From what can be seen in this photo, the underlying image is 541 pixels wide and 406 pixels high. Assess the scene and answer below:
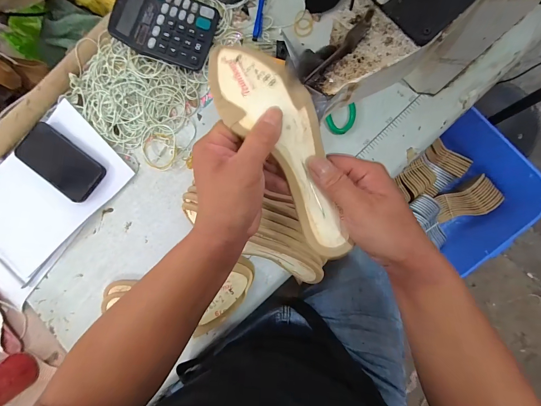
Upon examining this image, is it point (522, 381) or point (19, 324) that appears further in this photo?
point (19, 324)

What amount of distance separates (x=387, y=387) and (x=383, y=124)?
1.371 feet

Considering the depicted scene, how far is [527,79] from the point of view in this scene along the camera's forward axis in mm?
1081

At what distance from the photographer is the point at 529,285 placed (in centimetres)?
100.5

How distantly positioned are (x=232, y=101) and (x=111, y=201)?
0.331 m

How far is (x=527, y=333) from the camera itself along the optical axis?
1.025 meters

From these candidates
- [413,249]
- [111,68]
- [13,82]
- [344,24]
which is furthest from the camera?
[13,82]

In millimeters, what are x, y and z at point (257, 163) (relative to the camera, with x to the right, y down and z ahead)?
(-11, -34, 232)

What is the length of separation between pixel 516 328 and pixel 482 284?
0.748 feet

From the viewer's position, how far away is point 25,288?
0.468 m

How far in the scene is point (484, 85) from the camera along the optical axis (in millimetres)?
425

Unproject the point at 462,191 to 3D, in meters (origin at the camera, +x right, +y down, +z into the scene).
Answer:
(0.713, -0.042, 1.006)

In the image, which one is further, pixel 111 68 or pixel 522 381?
pixel 111 68

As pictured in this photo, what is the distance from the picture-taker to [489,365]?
254 mm

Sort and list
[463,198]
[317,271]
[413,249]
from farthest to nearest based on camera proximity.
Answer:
1. [463,198]
2. [317,271]
3. [413,249]

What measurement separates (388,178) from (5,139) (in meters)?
0.611

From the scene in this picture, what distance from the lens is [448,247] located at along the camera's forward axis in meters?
1.032

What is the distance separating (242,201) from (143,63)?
1.185ft

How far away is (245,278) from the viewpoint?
1.405ft

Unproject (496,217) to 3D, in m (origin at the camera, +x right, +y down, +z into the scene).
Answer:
(0.802, 0.051, 0.961)

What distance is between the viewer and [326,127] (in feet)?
1.424

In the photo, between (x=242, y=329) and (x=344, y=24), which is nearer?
(x=344, y=24)

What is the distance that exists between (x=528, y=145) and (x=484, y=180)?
269mm
